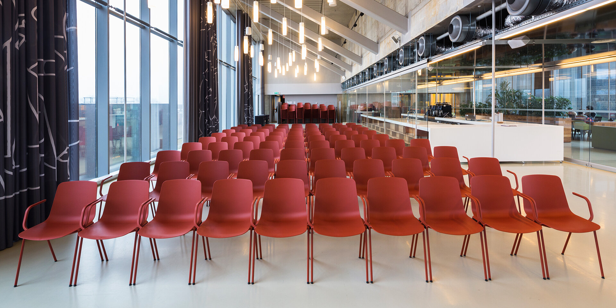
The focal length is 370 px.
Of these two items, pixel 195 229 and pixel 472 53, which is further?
pixel 472 53

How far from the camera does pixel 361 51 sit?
1884 centimetres

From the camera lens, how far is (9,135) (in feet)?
11.9

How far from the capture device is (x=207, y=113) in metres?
11.4

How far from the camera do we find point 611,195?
5.68 m

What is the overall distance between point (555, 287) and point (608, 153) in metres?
6.87

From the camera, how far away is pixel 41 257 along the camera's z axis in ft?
11.3

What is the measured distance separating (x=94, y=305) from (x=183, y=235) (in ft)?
4.95

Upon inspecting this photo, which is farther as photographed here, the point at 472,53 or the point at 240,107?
the point at 240,107

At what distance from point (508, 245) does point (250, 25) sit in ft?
59.0

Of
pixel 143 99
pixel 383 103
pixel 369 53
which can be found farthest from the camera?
pixel 369 53

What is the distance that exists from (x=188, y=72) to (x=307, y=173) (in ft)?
22.0

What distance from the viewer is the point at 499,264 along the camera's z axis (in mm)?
3316

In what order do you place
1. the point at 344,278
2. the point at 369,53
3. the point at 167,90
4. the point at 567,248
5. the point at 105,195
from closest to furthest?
the point at 344,278 < the point at 567,248 < the point at 105,195 < the point at 167,90 < the point at 369,53

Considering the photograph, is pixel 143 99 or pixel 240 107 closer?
pixel 143 99

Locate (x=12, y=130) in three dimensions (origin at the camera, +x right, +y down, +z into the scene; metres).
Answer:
(-2.96, -0.23, 3.67)

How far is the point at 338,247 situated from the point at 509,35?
545cm

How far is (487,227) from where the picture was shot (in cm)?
429

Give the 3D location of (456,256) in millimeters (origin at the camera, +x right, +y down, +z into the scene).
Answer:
(1428, 981, 3510)

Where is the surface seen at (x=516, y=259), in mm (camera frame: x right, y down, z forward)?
(1953, 987, 3432)

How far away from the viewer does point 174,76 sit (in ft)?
34.2

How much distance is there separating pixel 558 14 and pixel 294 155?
4632 millimetres

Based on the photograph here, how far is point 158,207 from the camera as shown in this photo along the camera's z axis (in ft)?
11.2
